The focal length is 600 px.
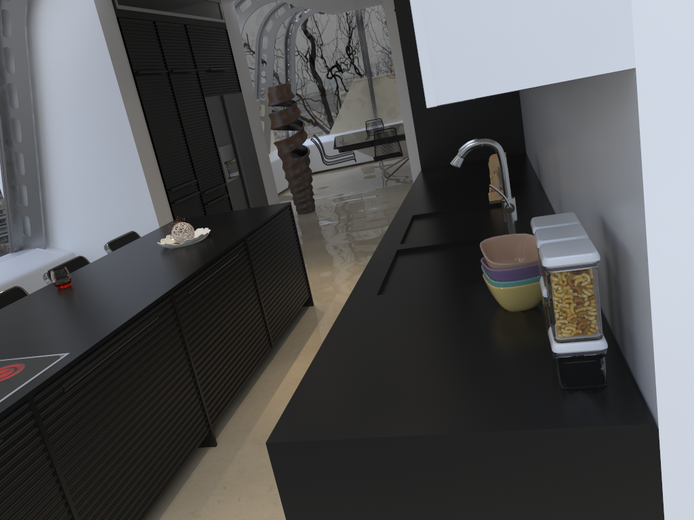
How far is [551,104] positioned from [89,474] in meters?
2.21

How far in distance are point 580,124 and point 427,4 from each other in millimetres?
821

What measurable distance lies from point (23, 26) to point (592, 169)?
5.11 meters

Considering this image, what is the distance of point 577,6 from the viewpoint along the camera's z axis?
3.18 feet

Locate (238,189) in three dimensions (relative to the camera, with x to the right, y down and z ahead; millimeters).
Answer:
(-1263, -828, 7023)

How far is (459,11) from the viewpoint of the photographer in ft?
3.30

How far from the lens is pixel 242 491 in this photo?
8.67 feet

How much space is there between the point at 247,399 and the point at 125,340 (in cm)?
118

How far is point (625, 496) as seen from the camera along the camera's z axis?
3.99ft

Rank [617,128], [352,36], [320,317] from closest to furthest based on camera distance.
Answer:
[617,128] < [320,317] < [352,36]

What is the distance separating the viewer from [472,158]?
4727mm

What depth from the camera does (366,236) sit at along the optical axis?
21.8 feet

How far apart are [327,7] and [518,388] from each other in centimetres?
940

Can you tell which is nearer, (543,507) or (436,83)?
(436,83)

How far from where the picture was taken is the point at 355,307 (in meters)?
2.10

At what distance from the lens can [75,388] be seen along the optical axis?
2.14 metres

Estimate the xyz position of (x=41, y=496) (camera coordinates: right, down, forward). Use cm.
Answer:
(-99, 77, 195)

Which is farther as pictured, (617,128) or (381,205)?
(381,205)

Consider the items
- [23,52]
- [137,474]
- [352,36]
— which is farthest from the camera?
[352,36]

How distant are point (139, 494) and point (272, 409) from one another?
987mm

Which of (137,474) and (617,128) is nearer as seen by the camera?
(617,128)

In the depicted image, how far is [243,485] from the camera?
268cm

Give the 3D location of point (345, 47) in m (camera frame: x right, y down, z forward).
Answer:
(-0.02, -4.34, 12.26)
